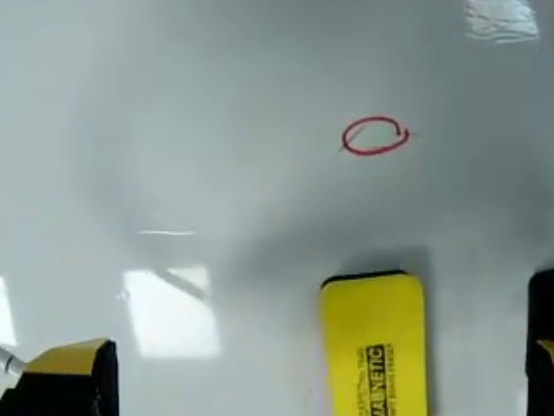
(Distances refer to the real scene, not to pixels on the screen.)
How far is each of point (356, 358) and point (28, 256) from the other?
22.0cm

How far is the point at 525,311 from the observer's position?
0.573 feet

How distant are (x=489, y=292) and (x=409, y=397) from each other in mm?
76

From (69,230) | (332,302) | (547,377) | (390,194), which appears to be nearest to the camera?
(547,377)

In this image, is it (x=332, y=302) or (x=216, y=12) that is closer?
(x=332, y=302)

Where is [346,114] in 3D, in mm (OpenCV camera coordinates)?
(37, -50, 190)

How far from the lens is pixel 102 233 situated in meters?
0.20

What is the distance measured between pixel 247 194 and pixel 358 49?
0.338 feet

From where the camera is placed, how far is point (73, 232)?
0.21m

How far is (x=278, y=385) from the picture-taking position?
190mm

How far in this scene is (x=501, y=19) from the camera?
0.18 meters

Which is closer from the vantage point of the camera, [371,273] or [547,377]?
[547,377]

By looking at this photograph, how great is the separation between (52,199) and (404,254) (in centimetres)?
22.0

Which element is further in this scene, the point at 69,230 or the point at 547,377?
the point at 69,230

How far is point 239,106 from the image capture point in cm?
19.6

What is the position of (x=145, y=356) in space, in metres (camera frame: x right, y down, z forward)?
(-0.081, 0.090, 0.199)

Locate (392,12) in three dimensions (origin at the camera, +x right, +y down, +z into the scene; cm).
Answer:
(6.7, -11.7, 18.8)

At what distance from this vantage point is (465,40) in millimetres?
183

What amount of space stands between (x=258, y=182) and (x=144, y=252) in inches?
3.07

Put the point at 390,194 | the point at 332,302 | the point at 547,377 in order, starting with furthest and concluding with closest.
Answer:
the point at 390,194 → the point at 332,302 → the point at 547,377

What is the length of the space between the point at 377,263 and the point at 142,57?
0.610 feet

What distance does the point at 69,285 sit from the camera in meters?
0.21

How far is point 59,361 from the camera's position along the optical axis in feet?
0.25
